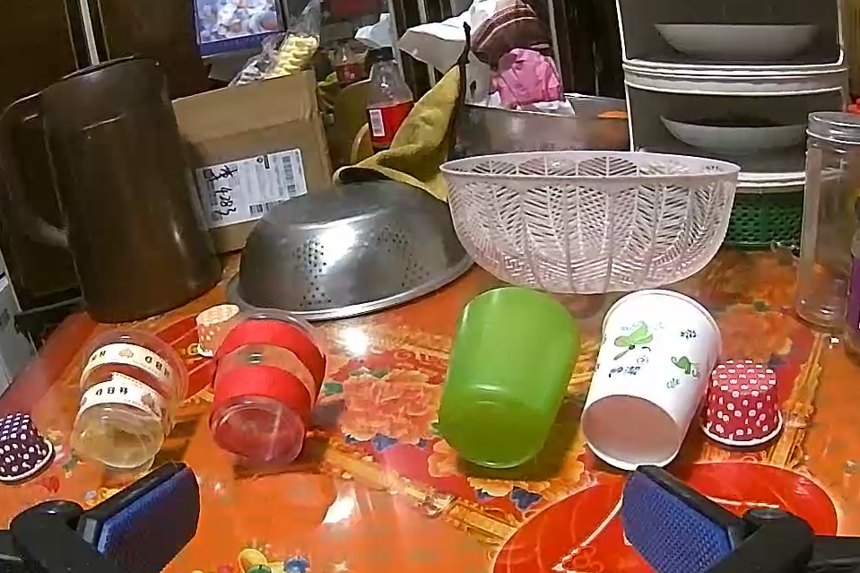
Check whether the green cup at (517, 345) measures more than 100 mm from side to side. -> No.
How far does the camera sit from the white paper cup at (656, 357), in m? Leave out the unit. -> 0.315
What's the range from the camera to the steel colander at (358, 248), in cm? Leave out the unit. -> 58.8
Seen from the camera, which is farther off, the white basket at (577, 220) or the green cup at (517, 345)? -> white basket
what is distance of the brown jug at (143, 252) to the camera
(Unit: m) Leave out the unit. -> 0.639
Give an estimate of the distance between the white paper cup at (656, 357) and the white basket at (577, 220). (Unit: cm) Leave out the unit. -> 14.7
